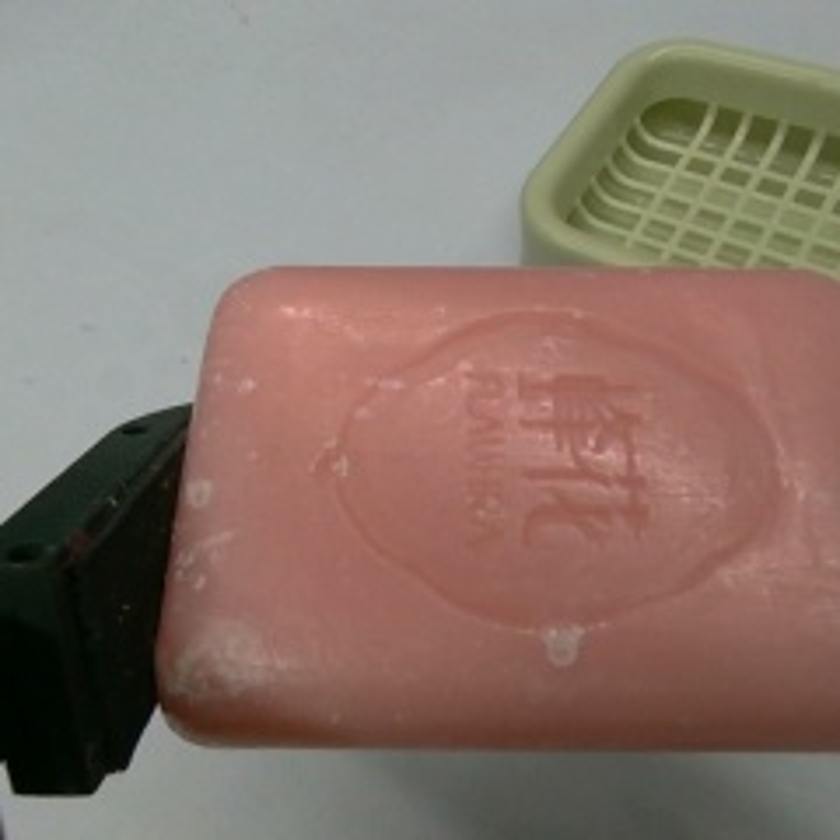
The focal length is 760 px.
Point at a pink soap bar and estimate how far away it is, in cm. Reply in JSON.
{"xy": [547, 533], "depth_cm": 7.0}
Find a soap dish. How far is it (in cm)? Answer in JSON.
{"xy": [736, 159], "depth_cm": 20.7}
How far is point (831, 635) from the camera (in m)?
0.066
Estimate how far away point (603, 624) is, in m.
0.067
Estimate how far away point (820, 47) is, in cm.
24.8
